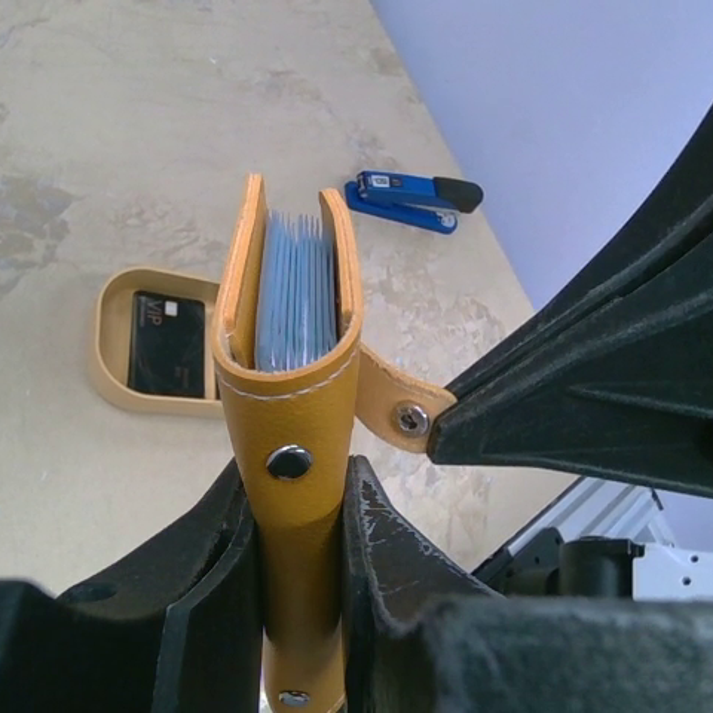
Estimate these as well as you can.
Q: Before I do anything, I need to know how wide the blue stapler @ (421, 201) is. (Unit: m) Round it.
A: Around 0.05 m, I'd say.
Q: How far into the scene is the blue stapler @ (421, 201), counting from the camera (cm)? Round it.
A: 68 cm, roughly.
